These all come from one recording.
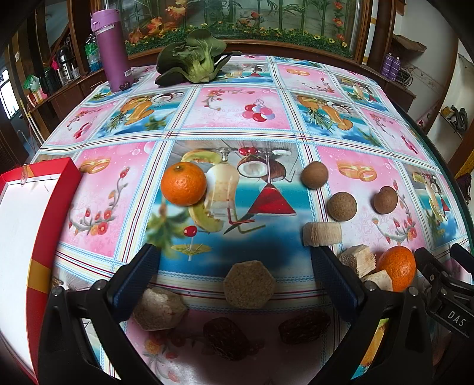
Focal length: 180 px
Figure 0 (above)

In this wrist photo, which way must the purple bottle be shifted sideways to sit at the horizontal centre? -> right
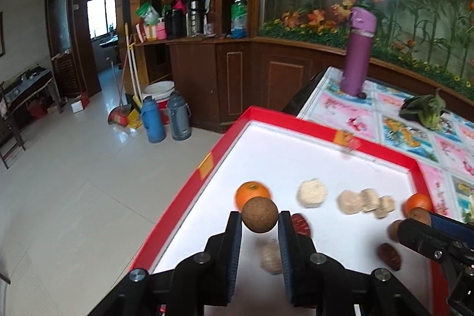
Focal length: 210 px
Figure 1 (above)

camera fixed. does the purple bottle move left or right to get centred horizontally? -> left
